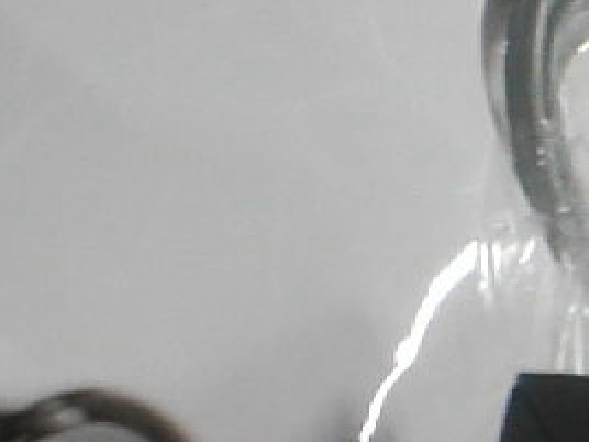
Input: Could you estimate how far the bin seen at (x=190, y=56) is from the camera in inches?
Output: 4.5
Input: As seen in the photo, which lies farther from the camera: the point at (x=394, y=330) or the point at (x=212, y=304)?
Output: point at (x=394, y=330)
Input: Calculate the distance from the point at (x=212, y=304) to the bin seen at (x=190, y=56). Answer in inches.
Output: 1.0
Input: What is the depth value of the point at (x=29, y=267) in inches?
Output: 3.7
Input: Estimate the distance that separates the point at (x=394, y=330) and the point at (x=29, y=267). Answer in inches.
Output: 2.3
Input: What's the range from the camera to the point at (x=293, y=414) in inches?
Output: 4.8
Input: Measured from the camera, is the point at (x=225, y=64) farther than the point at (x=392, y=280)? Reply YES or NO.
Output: NO
